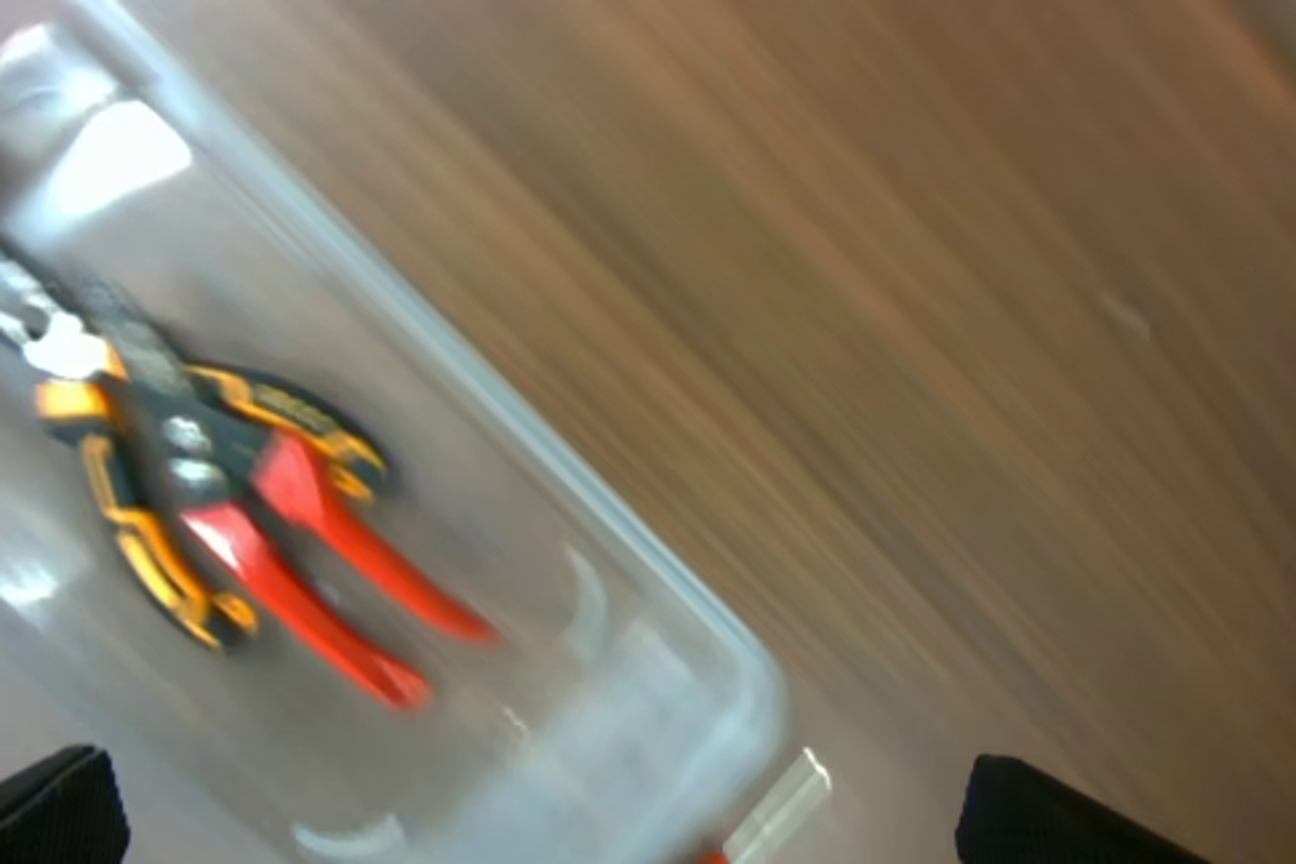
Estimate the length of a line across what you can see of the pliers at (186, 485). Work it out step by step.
True size ≈ 7.5 cm
Endpoints: (122, 550), (288, 384)
Apparent size = √((288 − 122)² + (550 − 384)²) = 235 px
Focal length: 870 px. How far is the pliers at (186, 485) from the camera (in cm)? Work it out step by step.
Distance = focal length × true size / apparent size = 870 × 7.5 / 235 = 27.8 cm
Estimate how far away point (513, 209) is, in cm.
30.4
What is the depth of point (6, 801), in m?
0.077
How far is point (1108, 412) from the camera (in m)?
0.330
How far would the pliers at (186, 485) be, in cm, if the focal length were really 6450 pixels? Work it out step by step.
Distance = focal length × true size / apparent size = 6450 × 7.5 / 235 = 205.9 cm
